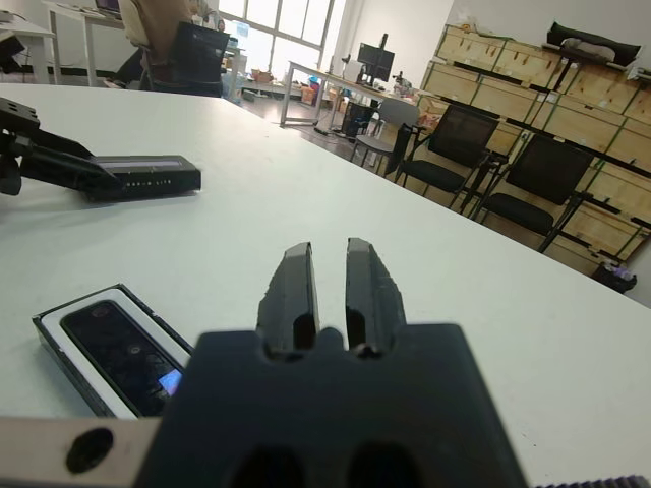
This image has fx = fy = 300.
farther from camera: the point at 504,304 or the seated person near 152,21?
the seated person near 152,21

